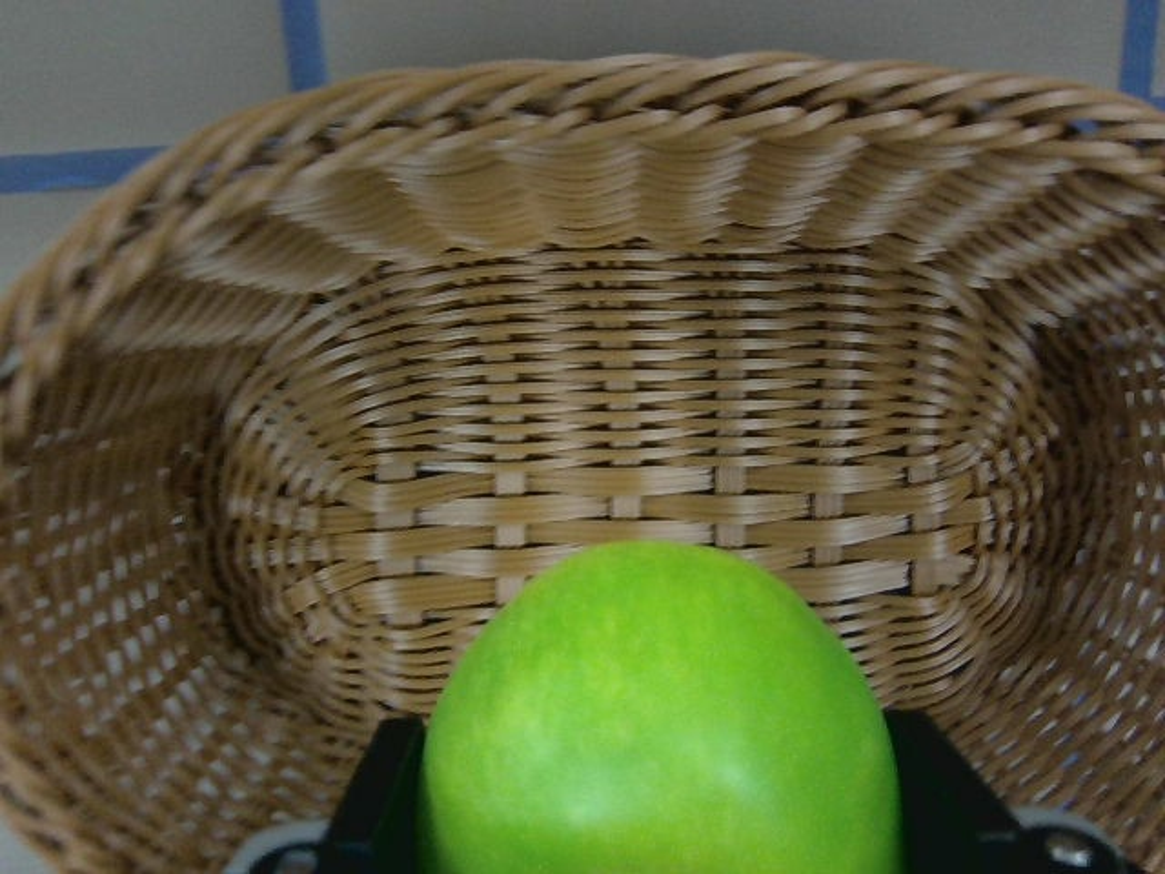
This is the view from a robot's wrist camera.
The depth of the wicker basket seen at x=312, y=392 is 23.9 cm.
